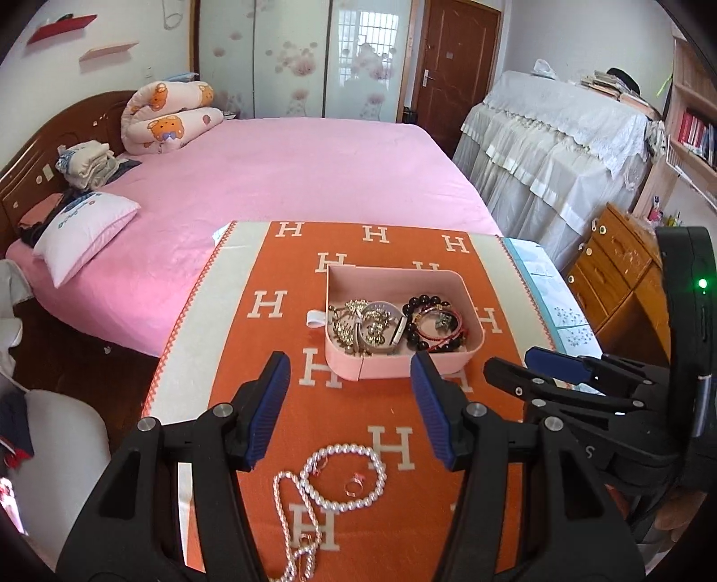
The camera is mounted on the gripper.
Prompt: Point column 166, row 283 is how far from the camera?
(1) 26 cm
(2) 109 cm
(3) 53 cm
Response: 3

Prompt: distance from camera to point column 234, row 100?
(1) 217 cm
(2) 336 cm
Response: 1

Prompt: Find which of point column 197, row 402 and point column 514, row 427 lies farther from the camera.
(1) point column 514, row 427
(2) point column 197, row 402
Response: 2

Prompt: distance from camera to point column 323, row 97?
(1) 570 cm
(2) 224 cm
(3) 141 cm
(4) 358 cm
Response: 2

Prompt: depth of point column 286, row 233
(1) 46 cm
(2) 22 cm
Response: 1

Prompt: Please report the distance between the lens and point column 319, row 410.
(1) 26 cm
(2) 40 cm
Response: 1

